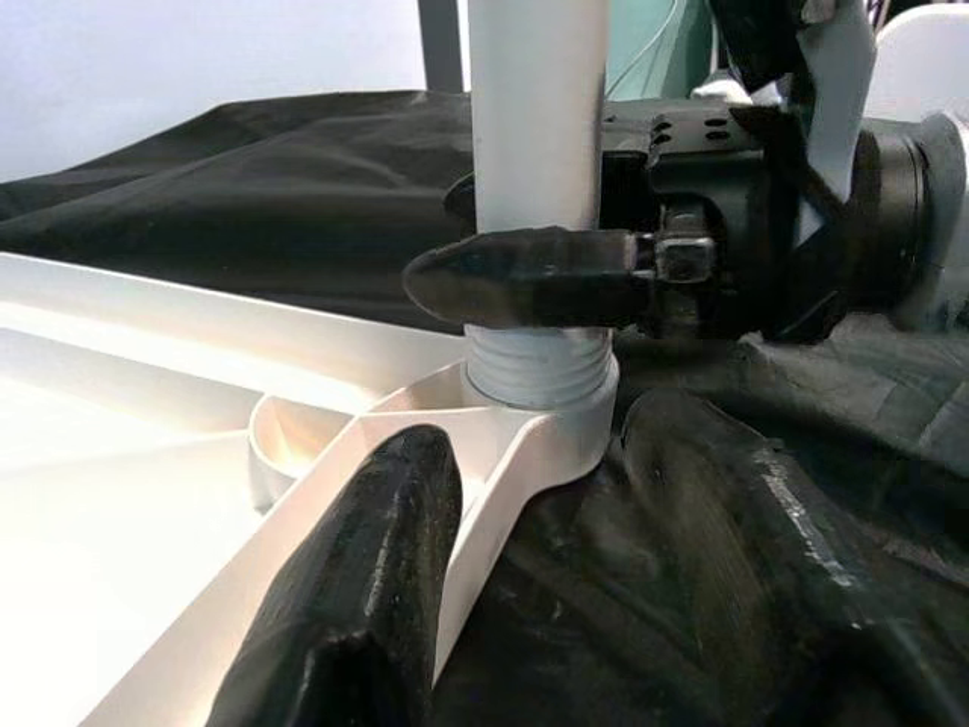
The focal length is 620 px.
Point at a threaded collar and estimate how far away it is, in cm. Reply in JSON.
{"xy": [538, 368], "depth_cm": 18.6}
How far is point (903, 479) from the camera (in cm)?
20.8
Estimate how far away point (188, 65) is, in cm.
56.3
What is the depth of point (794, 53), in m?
0.135
